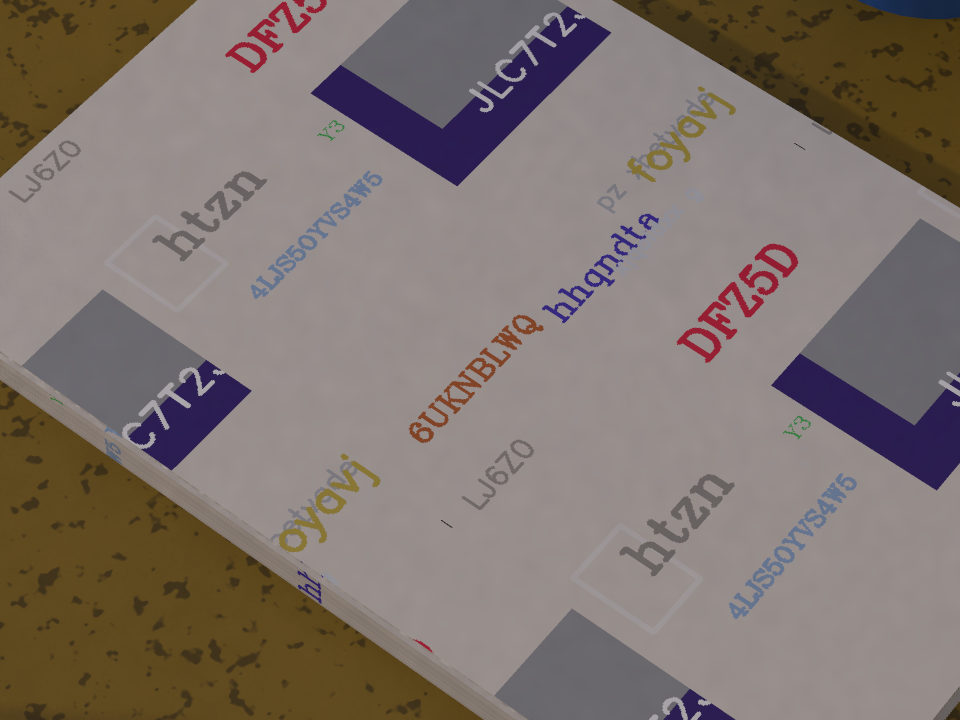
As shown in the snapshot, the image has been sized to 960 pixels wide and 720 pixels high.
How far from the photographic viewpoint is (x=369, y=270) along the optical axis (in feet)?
2.23

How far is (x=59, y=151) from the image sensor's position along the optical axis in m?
0.70

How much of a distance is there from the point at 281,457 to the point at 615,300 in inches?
3.10

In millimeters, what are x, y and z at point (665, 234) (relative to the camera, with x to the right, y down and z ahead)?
(39, -26, 687)

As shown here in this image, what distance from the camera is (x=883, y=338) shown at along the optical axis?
26.50 inches

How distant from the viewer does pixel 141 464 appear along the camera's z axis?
2.155ft

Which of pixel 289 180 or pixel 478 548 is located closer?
pixel 478 548

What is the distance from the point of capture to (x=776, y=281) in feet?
2.23

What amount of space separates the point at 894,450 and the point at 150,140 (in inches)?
6.80

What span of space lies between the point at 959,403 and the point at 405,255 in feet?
0.39

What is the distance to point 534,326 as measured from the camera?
0.67 m

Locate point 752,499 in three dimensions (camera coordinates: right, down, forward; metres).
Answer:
(0.054, 0.028, 0.650)

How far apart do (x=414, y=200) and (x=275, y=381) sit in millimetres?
54

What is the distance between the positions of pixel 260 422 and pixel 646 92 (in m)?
0.12

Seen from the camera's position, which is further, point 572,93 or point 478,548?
point 572,93

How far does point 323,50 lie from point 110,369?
95 millimetres

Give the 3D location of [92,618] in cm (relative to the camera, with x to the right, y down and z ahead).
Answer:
(-7.6, 5.1, 64.3)

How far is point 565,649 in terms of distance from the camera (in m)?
0.63

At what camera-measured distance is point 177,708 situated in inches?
24.89

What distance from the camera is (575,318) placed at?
67.5 cm

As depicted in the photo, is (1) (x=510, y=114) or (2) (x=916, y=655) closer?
(2) (x=916, y=655)
